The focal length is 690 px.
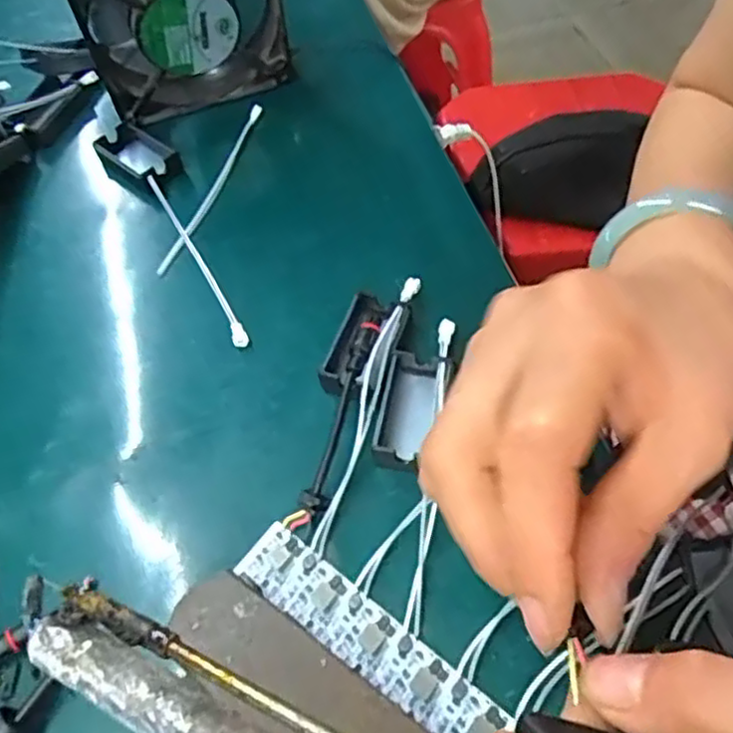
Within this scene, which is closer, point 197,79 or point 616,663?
point 616,663

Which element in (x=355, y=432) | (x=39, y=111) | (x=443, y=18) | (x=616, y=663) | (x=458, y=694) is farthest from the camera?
(x=443, y=18)

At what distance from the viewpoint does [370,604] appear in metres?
0.28

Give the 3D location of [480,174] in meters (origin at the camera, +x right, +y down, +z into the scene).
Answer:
(0.117, -0.197, 0.697)

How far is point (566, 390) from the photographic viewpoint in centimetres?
17.4

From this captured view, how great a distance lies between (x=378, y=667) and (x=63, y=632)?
0.455 ft

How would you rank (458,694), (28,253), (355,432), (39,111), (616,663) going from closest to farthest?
(616,663) → (458,694) → (355,432) → (28,253) → (39,111)

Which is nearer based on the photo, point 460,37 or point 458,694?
point 458,694

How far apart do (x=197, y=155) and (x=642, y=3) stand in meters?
1.73

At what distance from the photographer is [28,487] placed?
0.32 metres

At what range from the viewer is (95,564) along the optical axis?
0.30 metres

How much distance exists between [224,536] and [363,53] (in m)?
0.35

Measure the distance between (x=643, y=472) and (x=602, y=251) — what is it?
126mm

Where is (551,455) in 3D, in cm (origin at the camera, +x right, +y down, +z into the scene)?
(4.5, 2.1, 17.3)

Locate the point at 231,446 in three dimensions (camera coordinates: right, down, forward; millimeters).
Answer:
(-63, 36, 327)

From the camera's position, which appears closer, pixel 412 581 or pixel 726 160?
pixel 412 581

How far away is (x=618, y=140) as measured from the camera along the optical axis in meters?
0.64

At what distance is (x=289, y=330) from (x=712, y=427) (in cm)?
21.7

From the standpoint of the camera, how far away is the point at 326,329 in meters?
0.36

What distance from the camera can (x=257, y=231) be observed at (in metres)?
0.40

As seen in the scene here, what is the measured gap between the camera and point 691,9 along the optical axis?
175.2cm

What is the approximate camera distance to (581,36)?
5.671ft

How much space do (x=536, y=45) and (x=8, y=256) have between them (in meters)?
1.66
